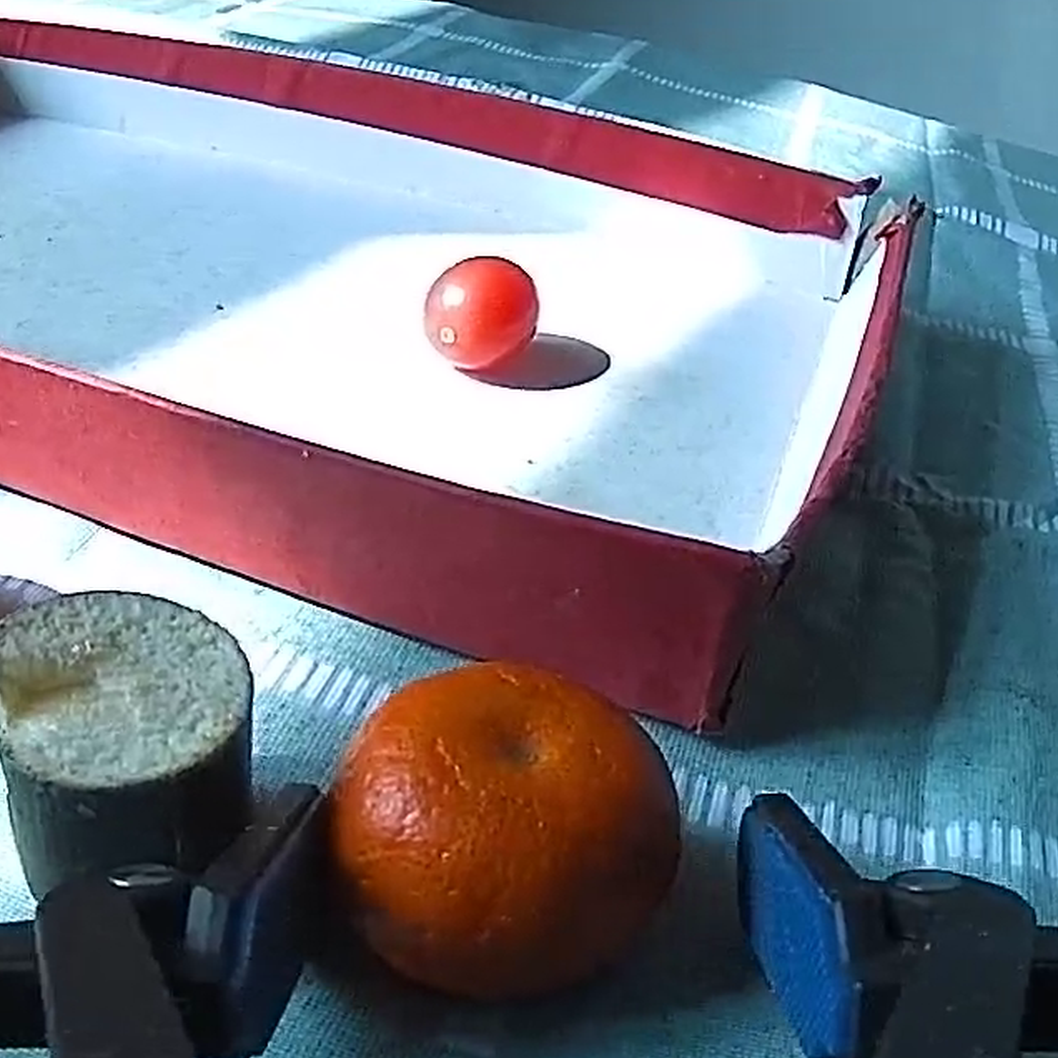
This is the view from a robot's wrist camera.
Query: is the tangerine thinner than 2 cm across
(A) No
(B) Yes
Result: A
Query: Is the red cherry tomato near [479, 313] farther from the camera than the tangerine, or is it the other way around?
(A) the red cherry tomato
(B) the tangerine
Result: A
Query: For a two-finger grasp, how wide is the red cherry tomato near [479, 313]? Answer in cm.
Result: 2.6 cm
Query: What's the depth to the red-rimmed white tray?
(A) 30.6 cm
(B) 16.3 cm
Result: A
